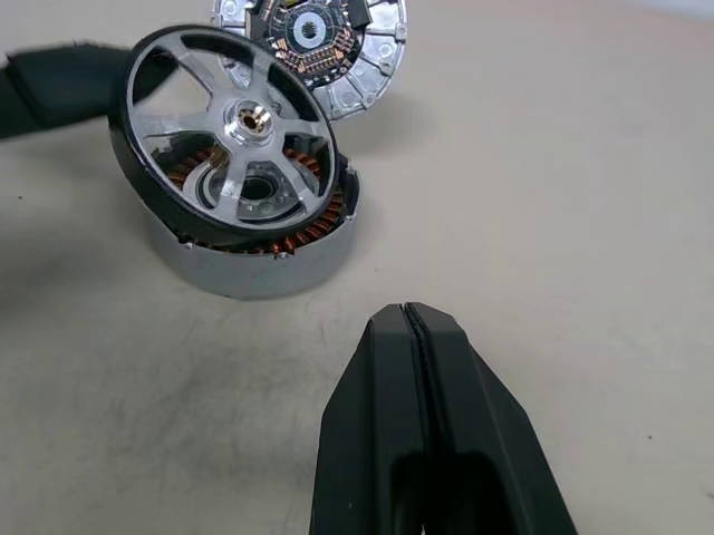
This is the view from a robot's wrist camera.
Could you estimate how far the motor housing @ (261, 252) is from the camera? [centimeters] Digits only. Answer: 17.2
The spoked rotor @ (229, 135): more than 9 cm from the lens or not? Reply YES or NO. Answer: YES.
Which is further off, the ribbed silver lid @ (335, 38) or point (336, 336)? Answer: ribbed silver lid @ (335, 38)
